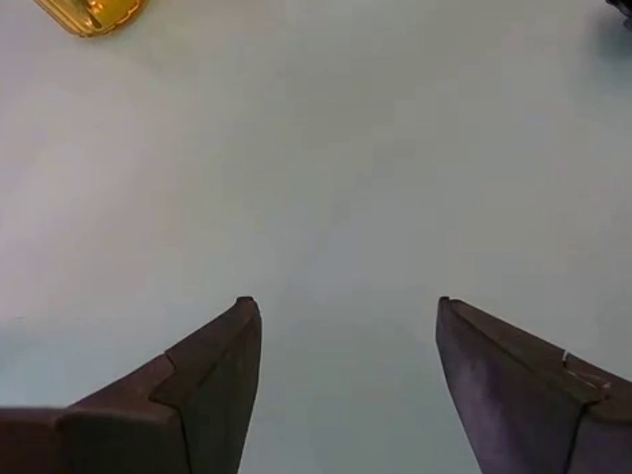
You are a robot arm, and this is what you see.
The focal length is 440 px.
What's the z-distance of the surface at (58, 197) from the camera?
225 mm
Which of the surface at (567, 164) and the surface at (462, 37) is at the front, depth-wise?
The surface at (567, 164)
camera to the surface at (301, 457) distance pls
162 mm
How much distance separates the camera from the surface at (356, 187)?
186 mm
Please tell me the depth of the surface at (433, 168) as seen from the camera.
180 mm
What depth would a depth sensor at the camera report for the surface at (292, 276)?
182 mm
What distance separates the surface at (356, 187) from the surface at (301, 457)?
108 mm
